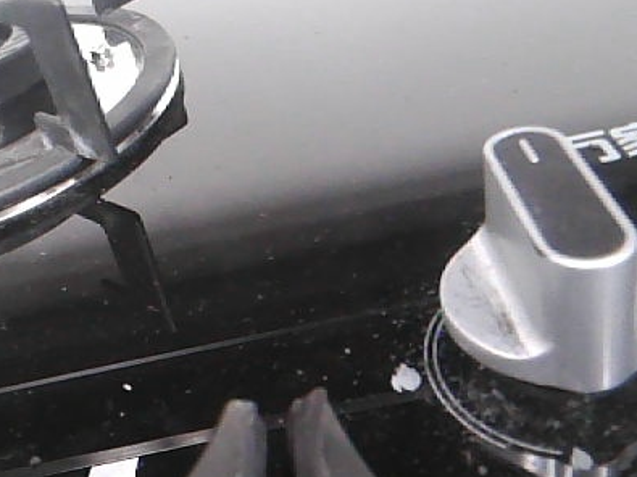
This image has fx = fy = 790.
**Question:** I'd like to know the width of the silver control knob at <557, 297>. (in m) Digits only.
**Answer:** 0.039

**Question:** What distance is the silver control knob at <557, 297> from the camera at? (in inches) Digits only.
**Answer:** 5.1

